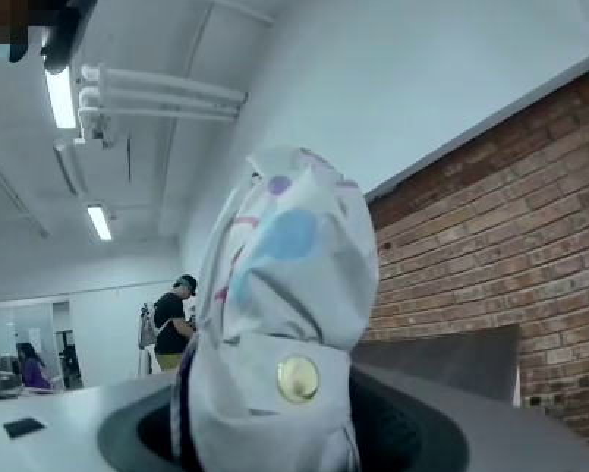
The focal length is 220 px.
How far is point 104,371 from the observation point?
2861 millimetres

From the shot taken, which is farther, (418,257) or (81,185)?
(81,185)

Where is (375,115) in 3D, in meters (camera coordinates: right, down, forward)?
(0.348, -0.519, 0.873)

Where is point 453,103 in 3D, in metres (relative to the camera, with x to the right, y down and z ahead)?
(0.549, -0.466, 0.627)

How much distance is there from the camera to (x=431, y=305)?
840mm

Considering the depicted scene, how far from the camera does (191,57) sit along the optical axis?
5.011 feet

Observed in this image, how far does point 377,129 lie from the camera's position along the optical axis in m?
0.876

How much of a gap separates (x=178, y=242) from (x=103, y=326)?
2.344m

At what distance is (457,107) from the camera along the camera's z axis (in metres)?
0.617

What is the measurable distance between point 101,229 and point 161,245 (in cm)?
154.1

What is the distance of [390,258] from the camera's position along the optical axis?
1.000 m

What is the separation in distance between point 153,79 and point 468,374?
7.613ft

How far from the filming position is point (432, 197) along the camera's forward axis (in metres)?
0.839

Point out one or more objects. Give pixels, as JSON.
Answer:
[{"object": "umbrella", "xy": [290, 292]}]

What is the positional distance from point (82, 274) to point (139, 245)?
52.91 inches

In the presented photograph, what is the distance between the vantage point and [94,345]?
2951 mm

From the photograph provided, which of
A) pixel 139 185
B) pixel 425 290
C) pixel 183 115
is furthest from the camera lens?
pixel 139 185

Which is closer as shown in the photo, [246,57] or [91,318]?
[246,57]
